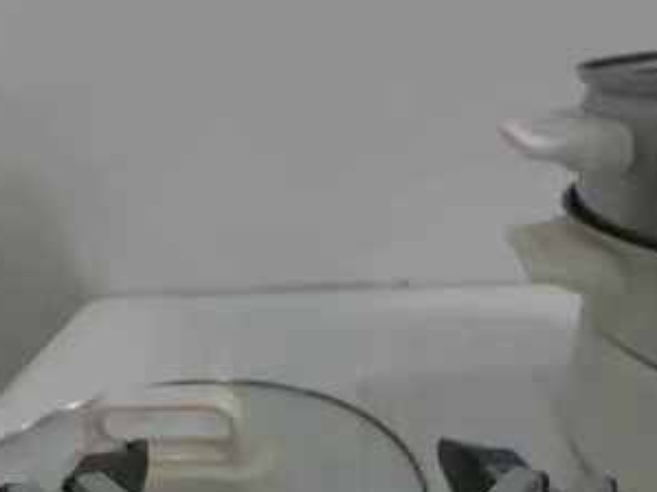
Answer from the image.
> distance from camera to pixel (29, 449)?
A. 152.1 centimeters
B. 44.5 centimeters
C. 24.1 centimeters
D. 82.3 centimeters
B.
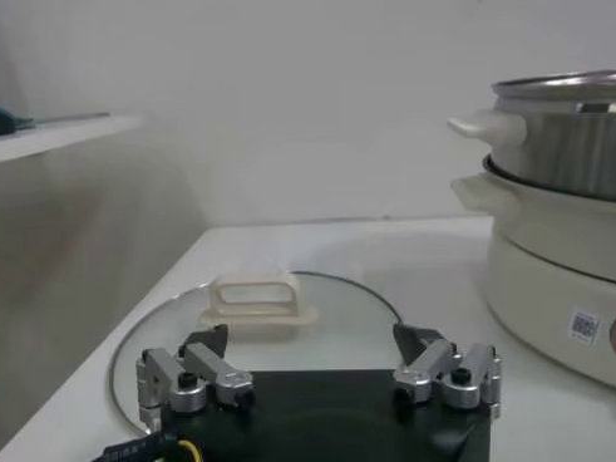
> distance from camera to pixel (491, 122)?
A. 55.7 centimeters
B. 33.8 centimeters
B.
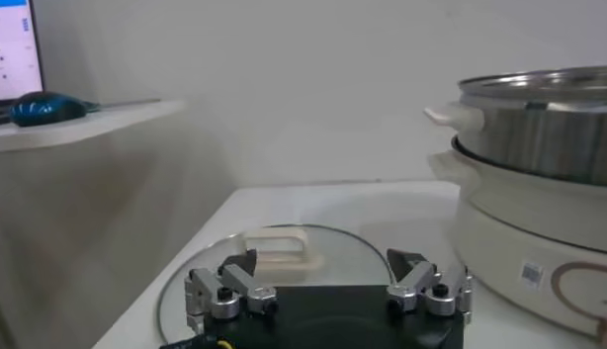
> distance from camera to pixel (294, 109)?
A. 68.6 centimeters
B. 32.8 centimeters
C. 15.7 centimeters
A.
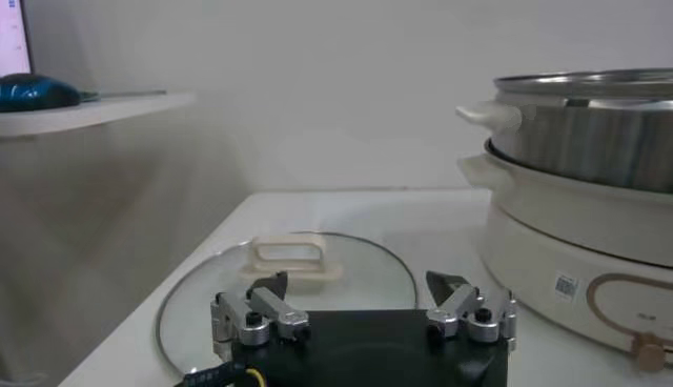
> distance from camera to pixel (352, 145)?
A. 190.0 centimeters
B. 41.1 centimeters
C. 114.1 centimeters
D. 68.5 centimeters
D.
